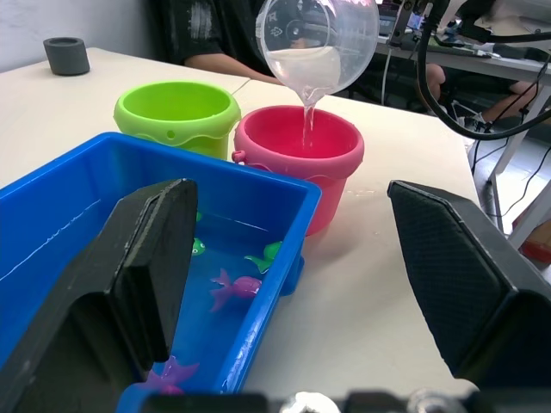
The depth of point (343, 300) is 268 mm.
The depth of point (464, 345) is 62 mm.
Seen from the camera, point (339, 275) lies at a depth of 289 mm.
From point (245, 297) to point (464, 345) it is 202 mm.
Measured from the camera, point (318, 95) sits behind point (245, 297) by 49 mm.
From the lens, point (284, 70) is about 298 mm away.
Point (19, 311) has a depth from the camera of 231 mm.
